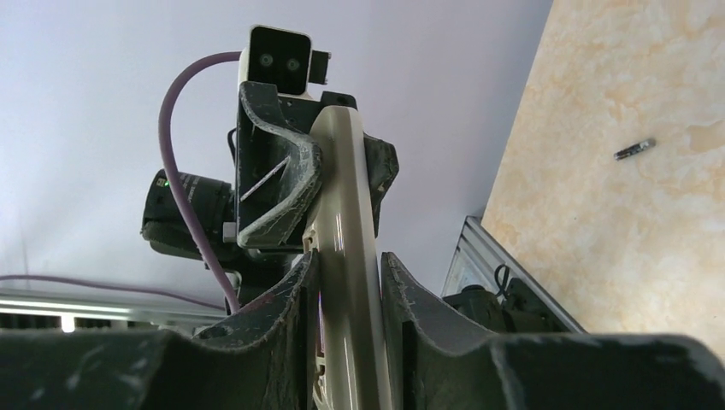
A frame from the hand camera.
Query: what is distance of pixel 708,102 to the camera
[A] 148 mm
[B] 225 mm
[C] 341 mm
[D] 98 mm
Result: C
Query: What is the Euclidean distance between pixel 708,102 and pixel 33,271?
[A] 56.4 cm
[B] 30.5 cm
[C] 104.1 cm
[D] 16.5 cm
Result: C
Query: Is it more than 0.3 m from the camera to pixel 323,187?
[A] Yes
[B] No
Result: B
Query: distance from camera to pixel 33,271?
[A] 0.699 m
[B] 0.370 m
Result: A
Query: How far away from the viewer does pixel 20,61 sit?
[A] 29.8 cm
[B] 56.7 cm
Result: B
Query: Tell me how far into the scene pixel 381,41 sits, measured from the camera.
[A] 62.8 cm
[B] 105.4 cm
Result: A
